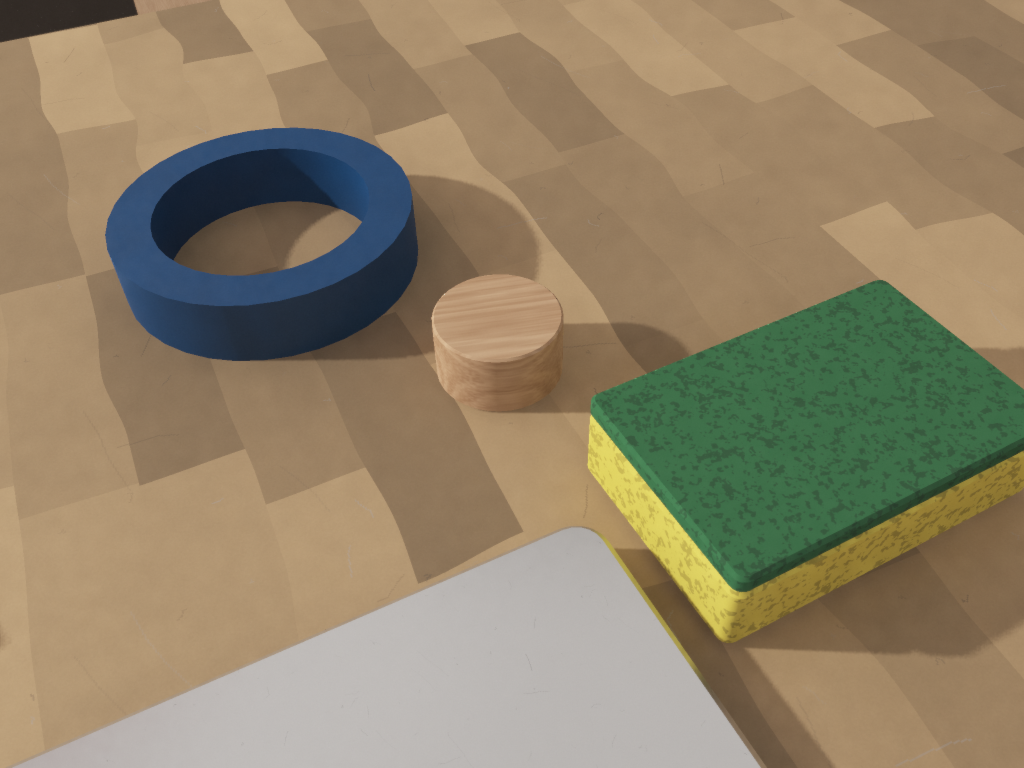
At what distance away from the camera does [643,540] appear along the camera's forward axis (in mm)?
266

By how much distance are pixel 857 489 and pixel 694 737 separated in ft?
0.24

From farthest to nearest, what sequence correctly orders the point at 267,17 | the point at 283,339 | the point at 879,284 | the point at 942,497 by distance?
the point at 267,17
the point at 283,339
the point at 879,284
the point at 942,497

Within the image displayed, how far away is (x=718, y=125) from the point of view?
1.375 ft

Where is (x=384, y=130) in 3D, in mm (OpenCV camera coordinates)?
(-55, -110, 422)

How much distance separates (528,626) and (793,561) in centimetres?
6.5

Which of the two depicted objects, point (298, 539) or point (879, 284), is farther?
point (879, 284)

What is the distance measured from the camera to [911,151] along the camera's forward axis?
0.40 m

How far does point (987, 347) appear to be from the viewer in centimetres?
31.9

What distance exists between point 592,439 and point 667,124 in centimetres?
20.0

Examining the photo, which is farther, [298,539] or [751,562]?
[298,539]

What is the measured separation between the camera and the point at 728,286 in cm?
34.4

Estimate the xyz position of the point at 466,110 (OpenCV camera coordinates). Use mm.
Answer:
(-20, -121, 432)

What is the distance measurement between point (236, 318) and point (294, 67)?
0.665ft

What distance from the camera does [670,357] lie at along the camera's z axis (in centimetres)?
31.9

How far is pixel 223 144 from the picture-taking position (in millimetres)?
372

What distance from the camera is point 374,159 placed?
1.189 ft
